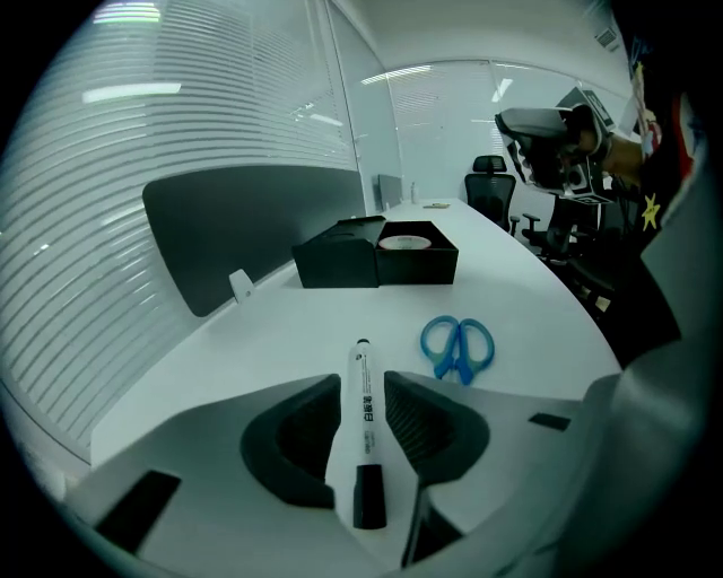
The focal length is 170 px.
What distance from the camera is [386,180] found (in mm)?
1084

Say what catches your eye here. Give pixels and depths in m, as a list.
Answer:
- dark partition panel [261,215]: 0.317 m
- white marker [365,418]: 0.103 m

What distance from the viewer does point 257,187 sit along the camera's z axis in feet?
0.961

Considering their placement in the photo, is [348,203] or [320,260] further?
[348,203]

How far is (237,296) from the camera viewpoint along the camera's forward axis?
28.3 centimetres

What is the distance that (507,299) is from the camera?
0.617 feet

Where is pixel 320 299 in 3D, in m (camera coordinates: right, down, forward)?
(-0.062, 0.021, 0.262)

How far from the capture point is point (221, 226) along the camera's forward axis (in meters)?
0.244

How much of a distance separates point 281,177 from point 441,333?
44.8 cm

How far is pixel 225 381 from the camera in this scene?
144 mm

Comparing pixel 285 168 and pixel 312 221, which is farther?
pixel 312 221

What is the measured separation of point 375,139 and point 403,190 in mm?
926

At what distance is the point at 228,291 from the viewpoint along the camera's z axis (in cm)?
27.2

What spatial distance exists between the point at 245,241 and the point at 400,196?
1.577 meters

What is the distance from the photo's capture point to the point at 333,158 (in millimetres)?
583

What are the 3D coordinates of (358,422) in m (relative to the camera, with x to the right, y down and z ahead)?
(-0.001, 0.099, 0.104)

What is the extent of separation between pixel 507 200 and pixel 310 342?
6.561 ft

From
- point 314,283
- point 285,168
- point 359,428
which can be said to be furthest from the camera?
point 285,168
